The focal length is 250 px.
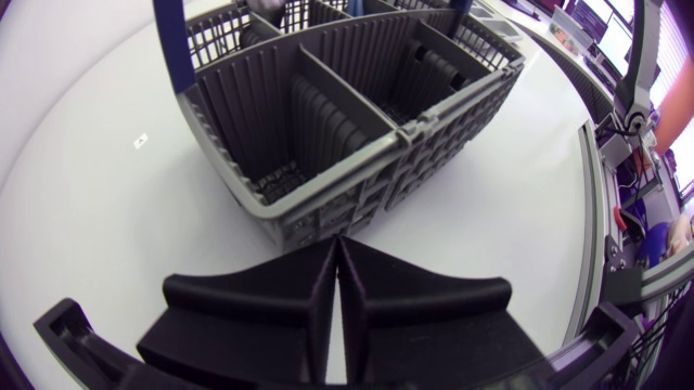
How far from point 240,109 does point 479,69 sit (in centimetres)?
18.0

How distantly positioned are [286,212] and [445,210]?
0.165 m

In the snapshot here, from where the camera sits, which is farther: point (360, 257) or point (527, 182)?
point (527, 182)

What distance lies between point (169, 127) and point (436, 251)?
0.284 meters

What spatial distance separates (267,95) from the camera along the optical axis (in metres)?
0.141

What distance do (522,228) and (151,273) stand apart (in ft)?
1.126

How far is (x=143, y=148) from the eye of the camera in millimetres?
199

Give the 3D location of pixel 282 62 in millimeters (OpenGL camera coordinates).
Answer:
(-33, 69, -134)

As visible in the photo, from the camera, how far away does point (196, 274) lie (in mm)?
152

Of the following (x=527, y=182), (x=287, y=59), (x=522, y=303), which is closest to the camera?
(x=287, y=59)

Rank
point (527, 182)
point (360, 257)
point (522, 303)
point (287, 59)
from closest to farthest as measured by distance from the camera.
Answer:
point (360, 257)
point (287, 59)
point (522, 303)
point (527, 182)

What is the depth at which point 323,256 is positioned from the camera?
7.6cm

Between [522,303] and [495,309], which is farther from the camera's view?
[522,303]

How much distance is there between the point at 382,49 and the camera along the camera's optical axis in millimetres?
179

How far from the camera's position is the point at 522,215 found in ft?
0.665

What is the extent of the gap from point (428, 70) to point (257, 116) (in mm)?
150

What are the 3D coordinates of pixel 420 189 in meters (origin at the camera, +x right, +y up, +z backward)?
(0.072, -0.011, -0.205)

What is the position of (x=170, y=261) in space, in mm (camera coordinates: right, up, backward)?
(-130, -67, -153)

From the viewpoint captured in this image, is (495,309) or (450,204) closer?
(495,309)

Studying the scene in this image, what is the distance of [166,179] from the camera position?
186 mm

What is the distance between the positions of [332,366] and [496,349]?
14.4cm

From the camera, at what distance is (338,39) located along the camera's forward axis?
0.475 feet

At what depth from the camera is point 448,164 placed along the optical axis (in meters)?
0.223
